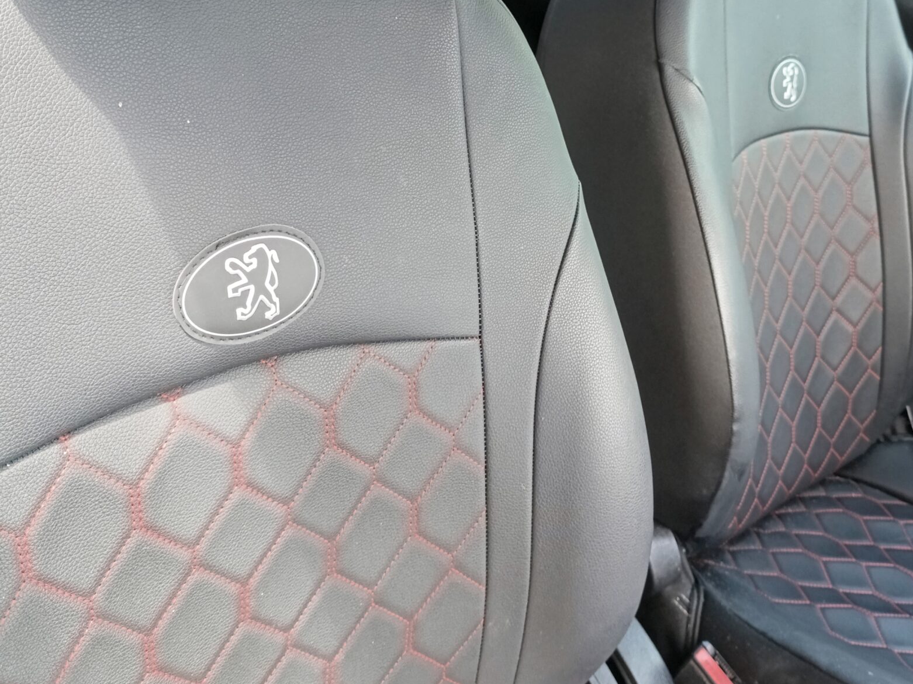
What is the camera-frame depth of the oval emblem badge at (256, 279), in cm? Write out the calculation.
Opposite edges: (177, 283), (318, 283)
Real size across the view ≈ 7.1 cm
Size in pixels = 318 − 177 = 141 px
Focal length ≈ 1080 px
Distance from the camera = focal length × real size ÷ size in pixels = 1080 × 7.1 ÷ 141 = 54.4 cm
